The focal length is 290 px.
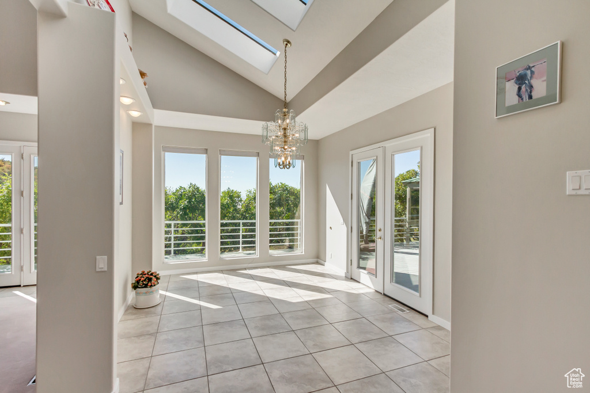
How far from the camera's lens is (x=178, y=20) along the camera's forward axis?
146 inches

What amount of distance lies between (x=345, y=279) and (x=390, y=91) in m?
3.12

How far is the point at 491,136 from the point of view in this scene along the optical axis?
5.40ft

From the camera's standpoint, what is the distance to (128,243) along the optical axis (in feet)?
12.4

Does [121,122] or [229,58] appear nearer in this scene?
[121,122]

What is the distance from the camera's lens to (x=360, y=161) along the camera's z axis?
15.4 feet

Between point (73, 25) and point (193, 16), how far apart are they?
219 cm

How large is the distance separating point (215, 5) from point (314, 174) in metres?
3.56

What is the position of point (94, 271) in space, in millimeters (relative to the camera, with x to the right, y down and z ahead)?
(-1350, 505, 1922)

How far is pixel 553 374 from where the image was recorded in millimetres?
1343

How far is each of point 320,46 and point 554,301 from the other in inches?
119

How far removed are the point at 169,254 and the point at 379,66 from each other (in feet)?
15.1

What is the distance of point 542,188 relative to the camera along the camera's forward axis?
141 centimetres

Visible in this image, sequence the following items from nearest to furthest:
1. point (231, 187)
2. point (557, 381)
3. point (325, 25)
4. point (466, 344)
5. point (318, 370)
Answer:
point (557, 381) < point (466, 344) < point (318, 370) < point (325, 25) < point (231, 187)

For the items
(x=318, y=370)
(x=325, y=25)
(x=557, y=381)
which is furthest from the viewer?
(x=325, y=25)

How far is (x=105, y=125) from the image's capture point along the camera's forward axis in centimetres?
195

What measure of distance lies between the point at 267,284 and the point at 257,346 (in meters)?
1.89

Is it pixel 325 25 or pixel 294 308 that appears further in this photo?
pixel 294 308

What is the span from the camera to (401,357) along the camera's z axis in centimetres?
249

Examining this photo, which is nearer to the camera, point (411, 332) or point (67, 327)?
point (67, 327)

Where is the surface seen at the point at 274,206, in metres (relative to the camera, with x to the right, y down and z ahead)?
(-0.42, 0.20, 5.86)

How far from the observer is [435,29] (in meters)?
2.14

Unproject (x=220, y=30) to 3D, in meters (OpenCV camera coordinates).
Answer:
(-0.99, -2.21, 3.80)
